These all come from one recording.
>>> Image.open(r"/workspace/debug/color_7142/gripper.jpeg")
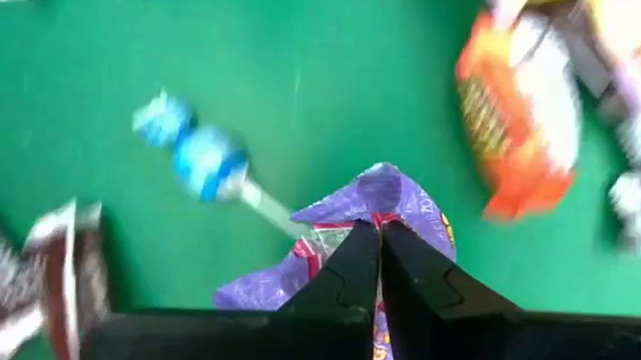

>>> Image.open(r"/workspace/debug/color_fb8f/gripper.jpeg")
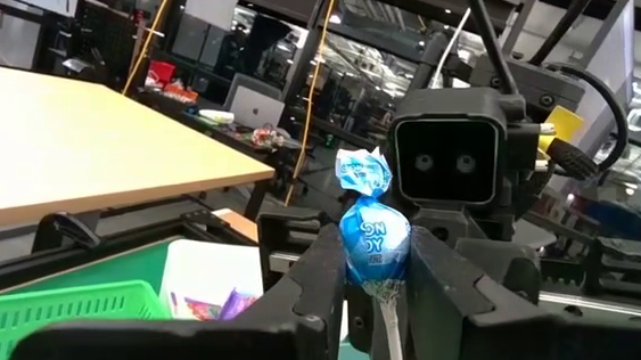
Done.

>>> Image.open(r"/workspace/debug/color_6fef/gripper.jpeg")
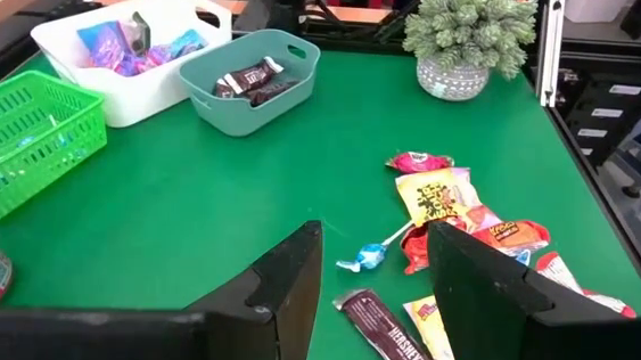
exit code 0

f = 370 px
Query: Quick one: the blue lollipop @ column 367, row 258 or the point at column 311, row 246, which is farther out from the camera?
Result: the blue lollipop @ column 367, row 258
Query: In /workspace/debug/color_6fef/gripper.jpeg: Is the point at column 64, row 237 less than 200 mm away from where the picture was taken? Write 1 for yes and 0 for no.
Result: 0
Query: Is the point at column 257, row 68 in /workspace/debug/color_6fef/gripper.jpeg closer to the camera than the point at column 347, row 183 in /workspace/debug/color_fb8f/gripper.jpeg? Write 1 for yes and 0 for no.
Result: 0
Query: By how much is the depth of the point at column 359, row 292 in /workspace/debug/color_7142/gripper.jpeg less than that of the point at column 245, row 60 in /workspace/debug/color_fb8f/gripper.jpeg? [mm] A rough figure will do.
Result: 3444 mm
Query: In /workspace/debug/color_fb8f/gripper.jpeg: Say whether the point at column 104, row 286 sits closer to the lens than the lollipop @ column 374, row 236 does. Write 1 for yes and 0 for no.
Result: 0
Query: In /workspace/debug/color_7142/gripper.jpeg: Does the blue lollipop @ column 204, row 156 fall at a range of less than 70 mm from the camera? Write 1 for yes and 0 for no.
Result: 0
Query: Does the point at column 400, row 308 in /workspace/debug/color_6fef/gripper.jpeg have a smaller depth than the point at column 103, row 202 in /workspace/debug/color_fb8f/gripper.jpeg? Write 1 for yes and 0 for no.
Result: 1
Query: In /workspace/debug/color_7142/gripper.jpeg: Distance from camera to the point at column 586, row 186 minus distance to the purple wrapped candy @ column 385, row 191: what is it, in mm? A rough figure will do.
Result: approximately 37 mm
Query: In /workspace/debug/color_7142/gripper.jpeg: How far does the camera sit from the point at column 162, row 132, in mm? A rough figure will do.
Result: approximately 132 mm
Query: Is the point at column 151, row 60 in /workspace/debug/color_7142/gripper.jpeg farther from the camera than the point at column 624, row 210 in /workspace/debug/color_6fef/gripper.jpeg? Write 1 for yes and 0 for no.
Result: 0
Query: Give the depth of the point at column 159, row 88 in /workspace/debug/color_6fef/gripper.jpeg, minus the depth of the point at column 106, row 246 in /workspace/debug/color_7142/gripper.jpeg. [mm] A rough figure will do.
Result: 279 mm
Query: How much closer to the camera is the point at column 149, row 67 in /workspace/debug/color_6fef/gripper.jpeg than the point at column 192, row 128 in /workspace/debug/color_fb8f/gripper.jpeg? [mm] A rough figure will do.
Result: 1456 mm
